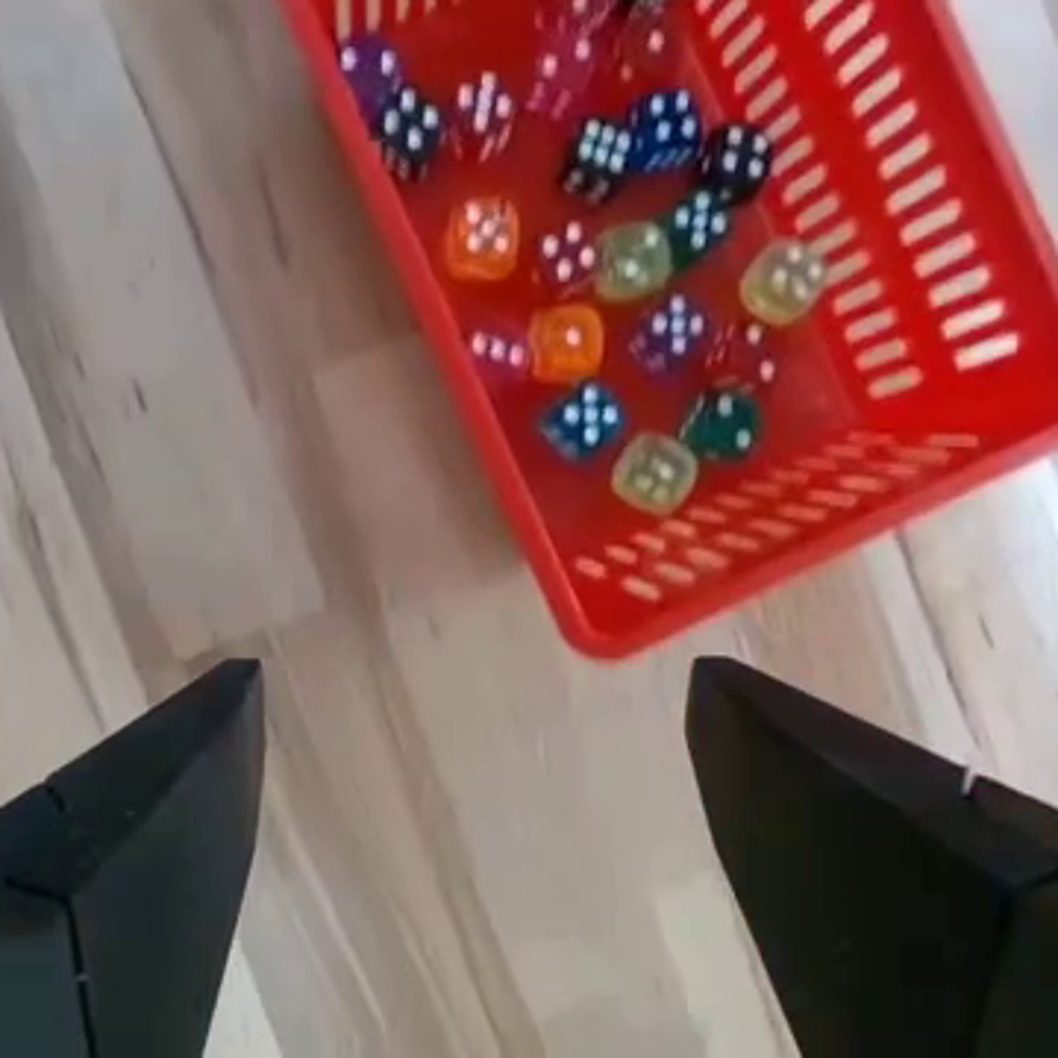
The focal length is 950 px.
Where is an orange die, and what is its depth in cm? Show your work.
Location: (568, 327)
Opposite edges: (567, 307), (567, 383)
Size in the image = 383 - 307 = 76 px
True size ~ 1.7 cm
Distance = focal length * true size / size in the image = 950 * 1.7 / 76 = 21.2 cm
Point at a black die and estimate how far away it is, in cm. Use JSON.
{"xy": [601, 148], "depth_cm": 20.8}
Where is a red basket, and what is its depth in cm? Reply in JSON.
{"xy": [941, 354], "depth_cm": 19.9}
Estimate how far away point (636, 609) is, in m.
0.169
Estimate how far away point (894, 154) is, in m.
0.191
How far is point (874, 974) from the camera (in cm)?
7.2
